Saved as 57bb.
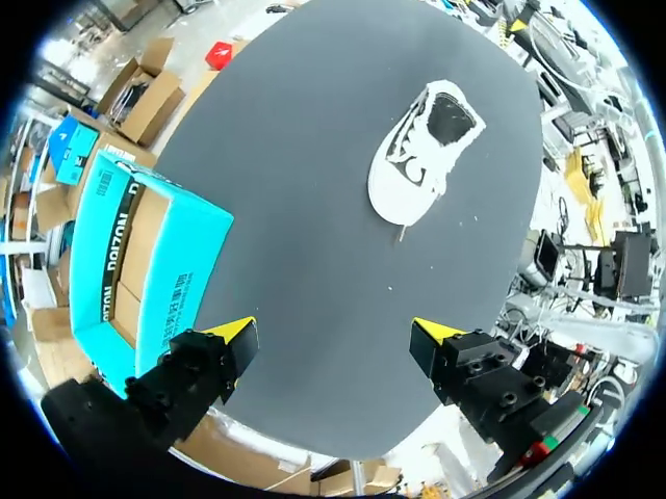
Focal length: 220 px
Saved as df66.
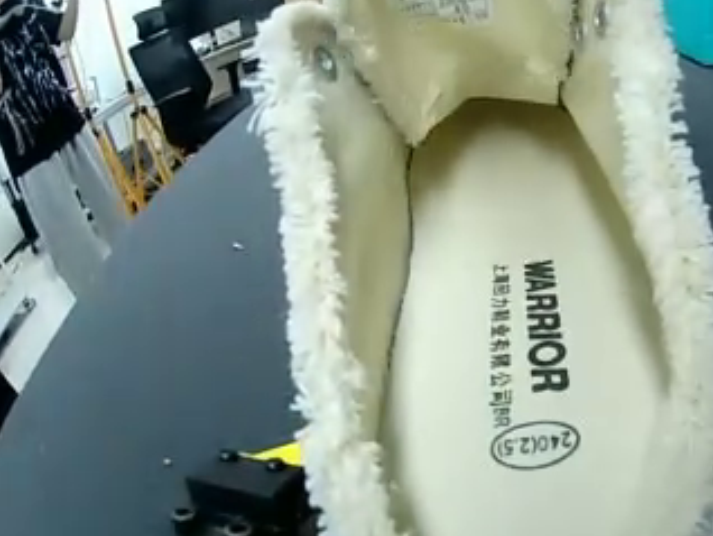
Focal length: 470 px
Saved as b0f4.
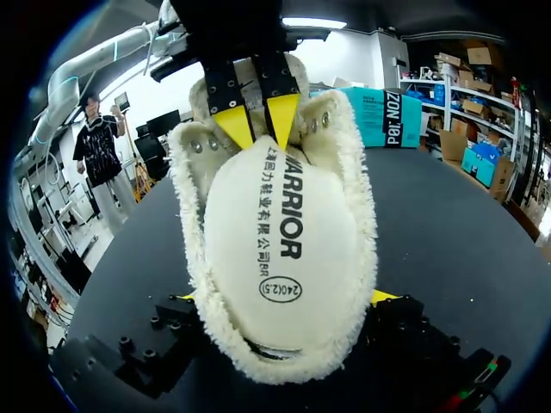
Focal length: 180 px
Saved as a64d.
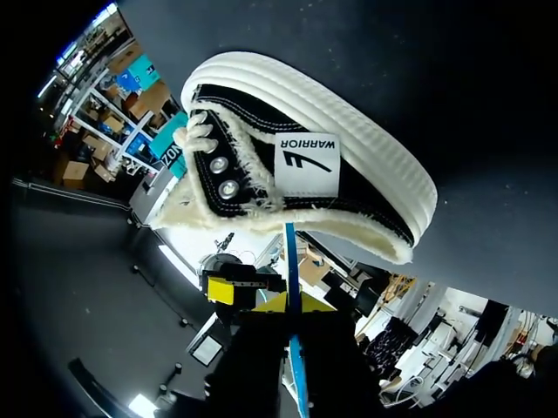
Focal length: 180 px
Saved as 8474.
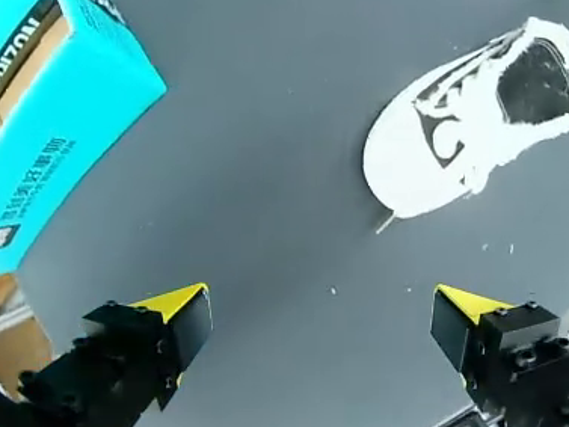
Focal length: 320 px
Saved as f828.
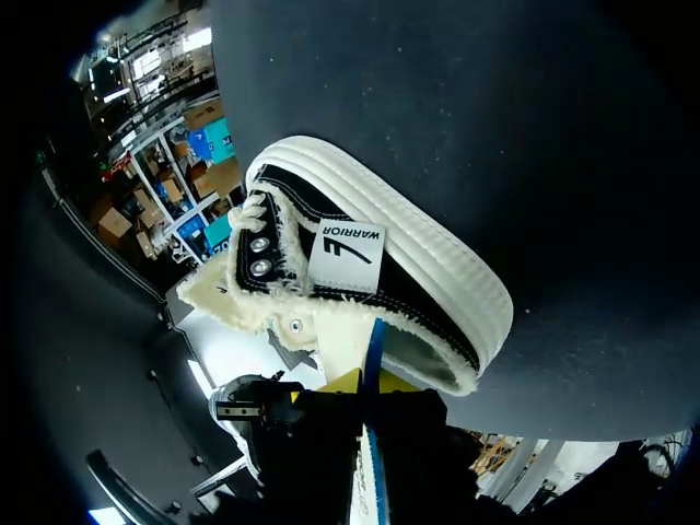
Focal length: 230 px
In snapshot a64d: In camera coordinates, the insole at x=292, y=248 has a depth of 4 inches.
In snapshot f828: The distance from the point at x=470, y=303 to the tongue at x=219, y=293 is 7 inches.
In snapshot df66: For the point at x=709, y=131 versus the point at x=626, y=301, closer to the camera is the point at x=626, y=301.
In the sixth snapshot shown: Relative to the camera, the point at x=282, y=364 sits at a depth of 112 inches.
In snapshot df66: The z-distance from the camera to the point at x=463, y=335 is 4 inches.
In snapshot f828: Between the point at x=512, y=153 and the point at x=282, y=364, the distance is 128 inches.
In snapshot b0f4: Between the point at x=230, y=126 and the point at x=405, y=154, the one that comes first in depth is the point at x=230, y=126.
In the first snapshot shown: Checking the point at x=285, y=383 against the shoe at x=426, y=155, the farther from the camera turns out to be the point at x=285, y=383.
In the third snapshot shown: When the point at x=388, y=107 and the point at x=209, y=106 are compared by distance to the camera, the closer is the point at x=209, y=106.
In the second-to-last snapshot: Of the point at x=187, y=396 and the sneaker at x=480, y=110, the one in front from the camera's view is the sneaker at x=480, y=110.
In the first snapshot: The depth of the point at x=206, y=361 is 3 inches.
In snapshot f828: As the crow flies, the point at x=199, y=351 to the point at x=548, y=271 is 150 inches.
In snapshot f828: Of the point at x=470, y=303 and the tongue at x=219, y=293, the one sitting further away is the tongue at x=219, y=293.
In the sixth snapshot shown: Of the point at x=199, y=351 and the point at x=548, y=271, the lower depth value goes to the point at x=548, y=271.
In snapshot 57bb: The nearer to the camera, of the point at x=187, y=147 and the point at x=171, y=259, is the point at x=171, y=259.
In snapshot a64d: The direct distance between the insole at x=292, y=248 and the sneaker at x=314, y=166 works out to 2 inches.
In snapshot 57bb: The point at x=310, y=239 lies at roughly 12 inches from the camera.
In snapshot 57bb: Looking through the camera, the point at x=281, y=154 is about 12 inches away.
